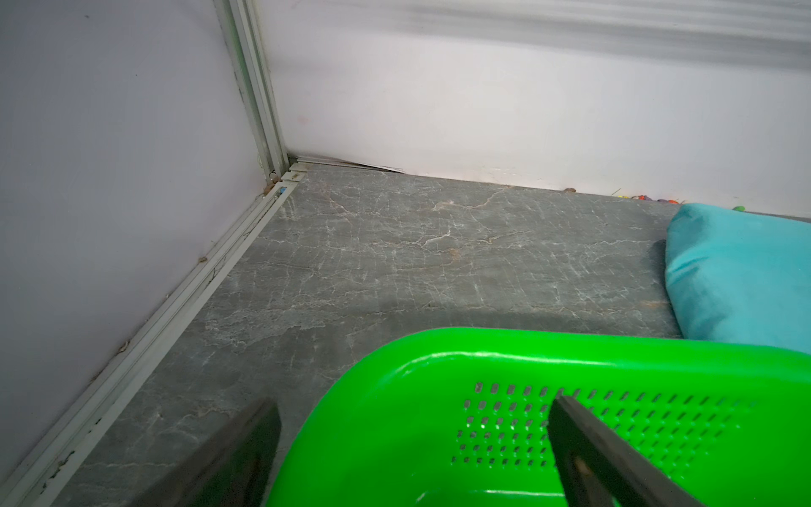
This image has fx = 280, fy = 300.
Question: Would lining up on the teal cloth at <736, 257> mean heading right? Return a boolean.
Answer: true

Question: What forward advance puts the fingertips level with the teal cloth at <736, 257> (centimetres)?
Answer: 17.6 cm

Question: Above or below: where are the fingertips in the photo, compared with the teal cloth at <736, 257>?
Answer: below

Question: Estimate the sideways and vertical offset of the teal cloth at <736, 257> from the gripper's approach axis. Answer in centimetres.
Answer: right: 31.3 cm, then down: 4.0 cm

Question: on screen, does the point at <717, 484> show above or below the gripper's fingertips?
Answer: below

